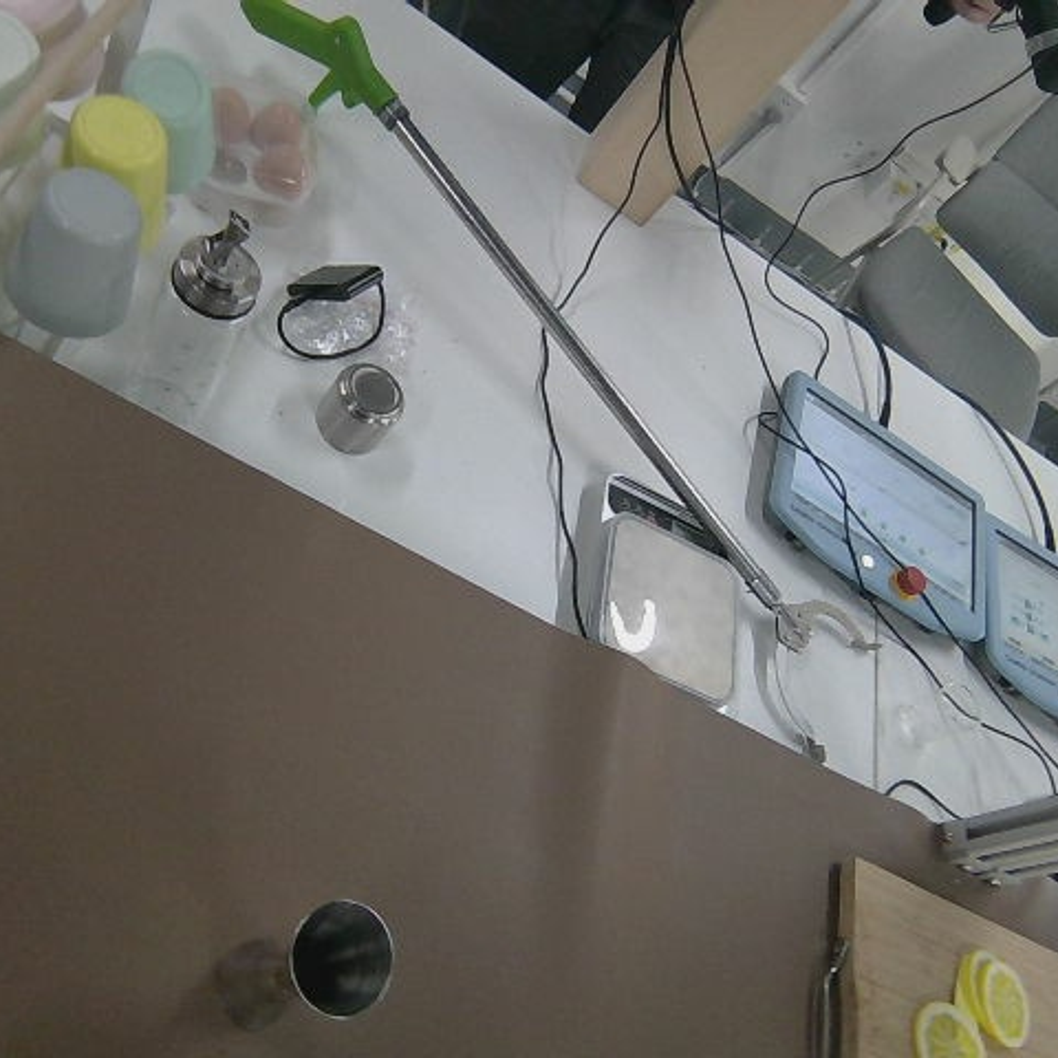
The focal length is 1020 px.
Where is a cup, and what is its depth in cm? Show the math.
Position in the image: (78, 252)
Edge pixels: (56, 334), (96, 171)
Span in the image = sqrt((96 - 56)^2 + (334 - 171)^2) = 168 px
Real span: about 10.3 cm
Depth = focal length * real span / span in the image = 1020 * 10.3 / 168 = 62.5 cm
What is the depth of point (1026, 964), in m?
0.79
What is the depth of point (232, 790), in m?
0.56
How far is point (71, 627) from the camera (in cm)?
55.4
